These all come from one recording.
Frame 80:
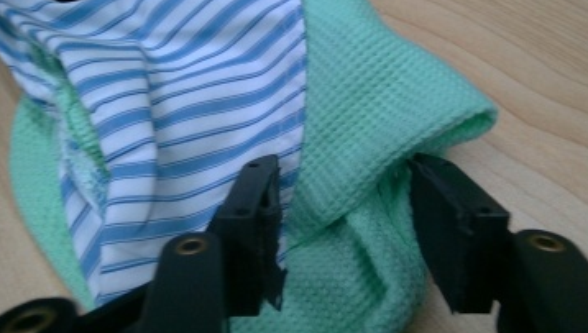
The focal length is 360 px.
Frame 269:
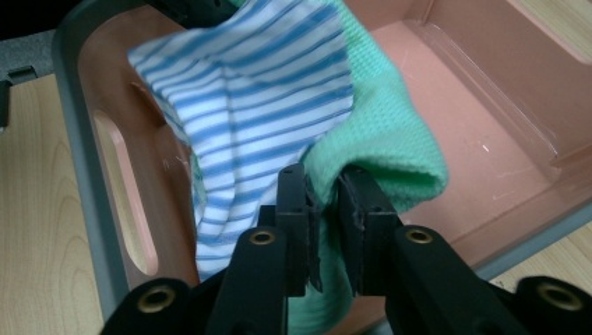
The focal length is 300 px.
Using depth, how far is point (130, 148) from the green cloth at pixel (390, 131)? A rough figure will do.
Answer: 142 millimeters
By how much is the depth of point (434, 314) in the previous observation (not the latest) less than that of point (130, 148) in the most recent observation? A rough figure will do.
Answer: 72 millimeters
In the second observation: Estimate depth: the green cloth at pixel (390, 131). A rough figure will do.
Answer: 96 millimeters
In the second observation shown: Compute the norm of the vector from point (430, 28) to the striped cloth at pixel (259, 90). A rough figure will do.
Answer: 207 millimeters
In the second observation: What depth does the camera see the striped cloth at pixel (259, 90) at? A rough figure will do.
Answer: 126 millimeters
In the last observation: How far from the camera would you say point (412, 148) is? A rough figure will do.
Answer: 93 millimeters
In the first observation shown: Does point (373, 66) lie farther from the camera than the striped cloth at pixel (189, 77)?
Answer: no
